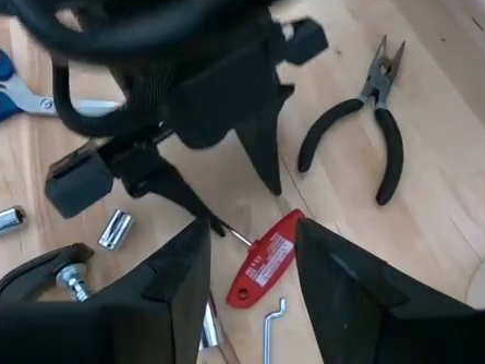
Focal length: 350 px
- Suppose the frame were flipped horizontally; would the red-handled screwdriver located at (270, 250) then be rightward of the dark-handled pliers located at (385, 65)?
- Yes
- Measured horizontally, which is nearer the left border of the photo: the red-handled screwdriver located at (270, 250) or the dark-handled pliers located at (385, 65)?
- The red-handled screwdriver
